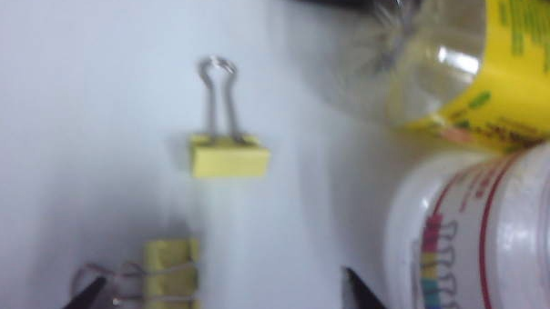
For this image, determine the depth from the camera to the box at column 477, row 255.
127mm
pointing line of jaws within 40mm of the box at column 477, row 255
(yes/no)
no
